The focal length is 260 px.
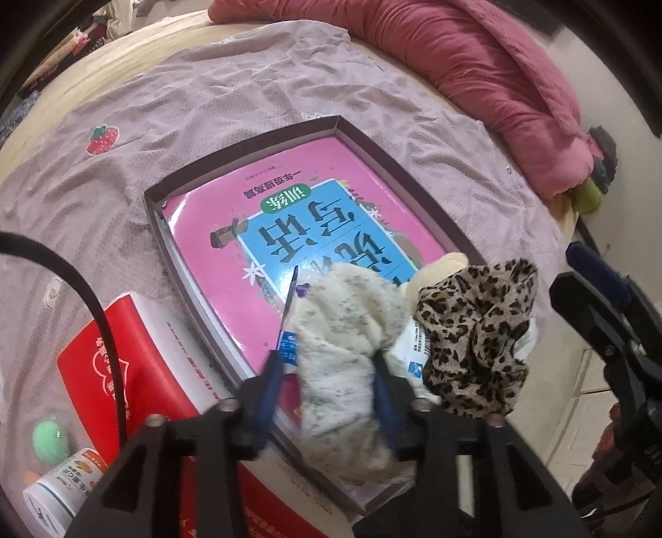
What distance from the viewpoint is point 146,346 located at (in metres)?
0.090

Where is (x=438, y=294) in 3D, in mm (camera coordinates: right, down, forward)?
(65, 3, 139)

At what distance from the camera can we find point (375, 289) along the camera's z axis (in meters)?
0.102

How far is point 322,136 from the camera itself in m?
0.254

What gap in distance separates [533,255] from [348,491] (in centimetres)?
35.3

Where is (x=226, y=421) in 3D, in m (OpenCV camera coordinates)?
(-0.032, 0.042, 0.068)

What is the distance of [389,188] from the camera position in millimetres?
252

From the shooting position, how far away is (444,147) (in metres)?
0.282

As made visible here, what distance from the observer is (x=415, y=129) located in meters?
0.291

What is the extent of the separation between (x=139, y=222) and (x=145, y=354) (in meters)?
0.156

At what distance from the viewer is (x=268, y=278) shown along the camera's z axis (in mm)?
192

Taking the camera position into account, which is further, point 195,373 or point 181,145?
point 181,145

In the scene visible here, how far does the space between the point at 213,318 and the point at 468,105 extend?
23.41 inches

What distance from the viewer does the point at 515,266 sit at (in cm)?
12.3

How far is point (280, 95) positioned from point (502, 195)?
0.342 m

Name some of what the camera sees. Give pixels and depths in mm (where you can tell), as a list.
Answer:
- cream floral scrunchie [348, 331]: 102 mm
- white bottle [62, 493]
- green ball [50, 439]
- red tissue box [124, 364]: 82 mm
- beige plush toy [447, 265]: 169 mm
- pink book [290, 207]: 217 mm

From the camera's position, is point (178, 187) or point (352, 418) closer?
point (352, 418)
